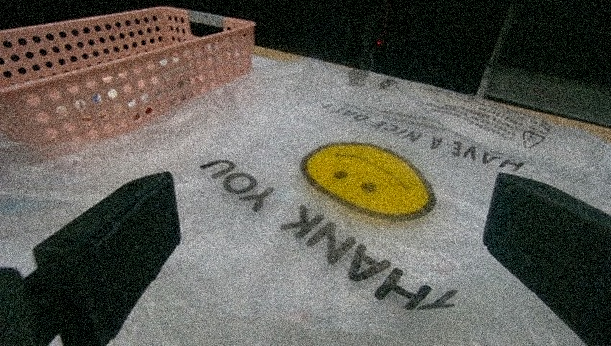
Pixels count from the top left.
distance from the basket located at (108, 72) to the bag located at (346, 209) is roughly 246 millimetres
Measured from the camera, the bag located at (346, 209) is 233 millimetres away.
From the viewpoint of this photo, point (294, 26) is 1473 millimetres away.
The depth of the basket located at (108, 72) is 283 millimetres.
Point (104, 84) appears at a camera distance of 284 millimetres.
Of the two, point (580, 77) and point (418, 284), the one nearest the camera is point (418, 284).
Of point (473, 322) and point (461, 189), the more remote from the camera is point (461, 189).
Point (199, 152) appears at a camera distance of 304 millimetres.
